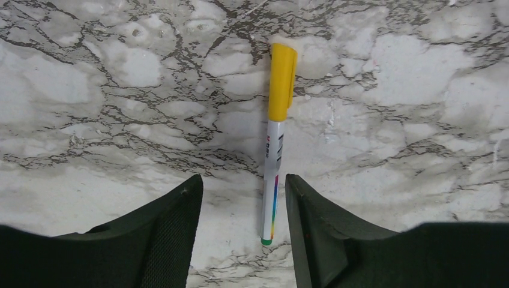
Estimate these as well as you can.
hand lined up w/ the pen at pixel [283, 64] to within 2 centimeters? nope
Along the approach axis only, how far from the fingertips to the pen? The approach-axis offset between the TCP and the pen is 4.0 centimeters.
